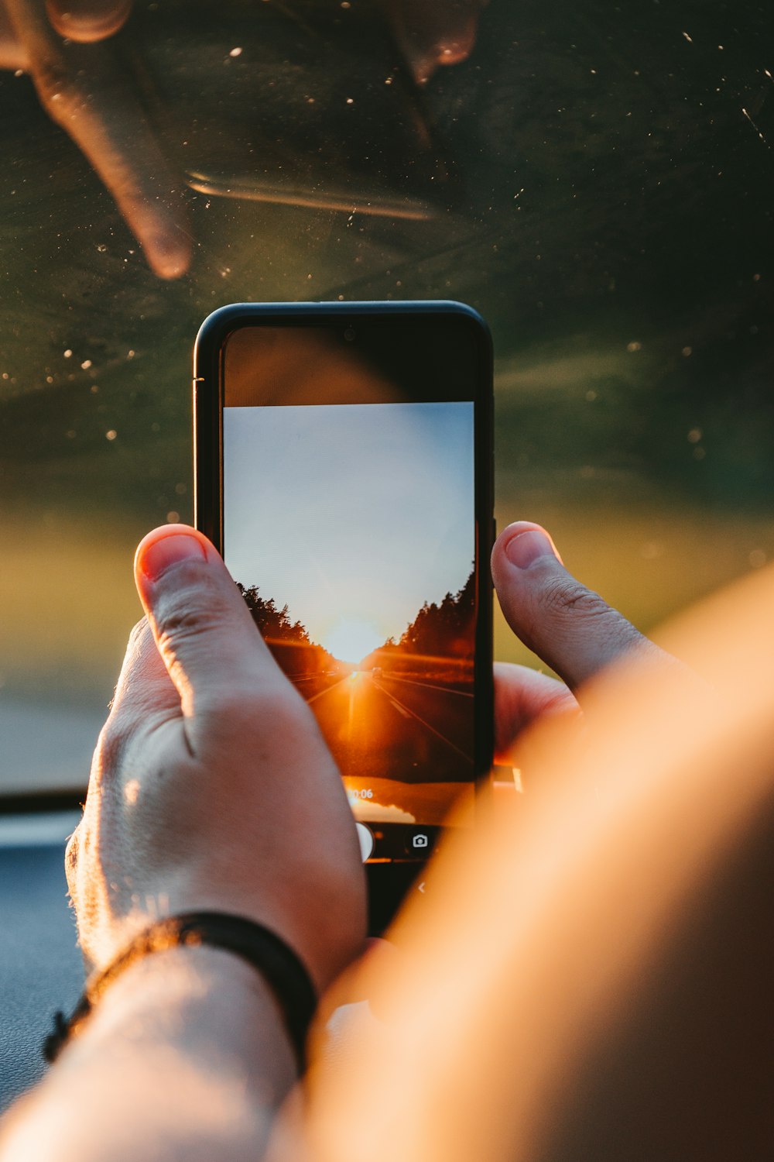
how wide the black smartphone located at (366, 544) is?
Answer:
about 2.6 in
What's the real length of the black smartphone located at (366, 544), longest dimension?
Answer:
about 5.9 in
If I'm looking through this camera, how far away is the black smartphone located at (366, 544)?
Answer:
about 10.3 in
